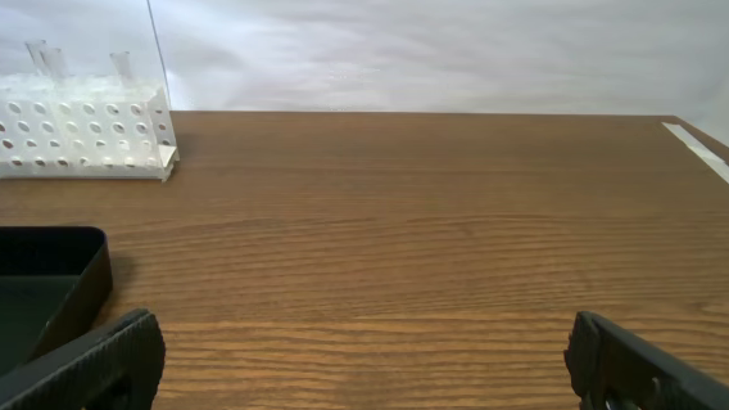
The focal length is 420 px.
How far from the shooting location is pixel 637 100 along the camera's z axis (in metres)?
0.649

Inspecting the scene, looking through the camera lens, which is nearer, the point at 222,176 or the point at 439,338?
the point at 439,338

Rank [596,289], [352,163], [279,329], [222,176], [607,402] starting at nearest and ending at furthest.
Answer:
[607,402], [279,329], [596,289], [222,176], [352,163]

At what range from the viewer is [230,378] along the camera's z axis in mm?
264

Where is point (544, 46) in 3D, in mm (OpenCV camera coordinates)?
(253, -222, 587)

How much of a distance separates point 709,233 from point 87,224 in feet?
1.976

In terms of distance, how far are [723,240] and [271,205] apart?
449 millimetres

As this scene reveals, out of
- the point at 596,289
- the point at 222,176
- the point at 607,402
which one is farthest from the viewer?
the point at 222,176

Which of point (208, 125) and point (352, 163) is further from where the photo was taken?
point (208, 125)

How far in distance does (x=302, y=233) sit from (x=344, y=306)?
95mm

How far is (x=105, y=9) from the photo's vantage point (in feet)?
1.684

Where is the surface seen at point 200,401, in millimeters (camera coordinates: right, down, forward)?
(-99, 118, 251)

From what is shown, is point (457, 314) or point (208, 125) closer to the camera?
point (457, 314)

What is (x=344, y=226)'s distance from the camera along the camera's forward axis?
0.397 meters

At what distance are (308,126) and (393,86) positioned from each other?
137mm

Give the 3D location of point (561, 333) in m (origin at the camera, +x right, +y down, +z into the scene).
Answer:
(0.145, 0.095, 0.306)

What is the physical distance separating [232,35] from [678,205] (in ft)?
1.867

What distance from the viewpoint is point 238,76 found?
57.7cm

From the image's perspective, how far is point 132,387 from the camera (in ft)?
0.275

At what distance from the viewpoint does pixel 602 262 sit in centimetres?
37.3

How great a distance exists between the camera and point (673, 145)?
22.98 inches

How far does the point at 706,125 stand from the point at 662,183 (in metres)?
0.283

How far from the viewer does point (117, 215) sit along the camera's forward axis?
0.394 m
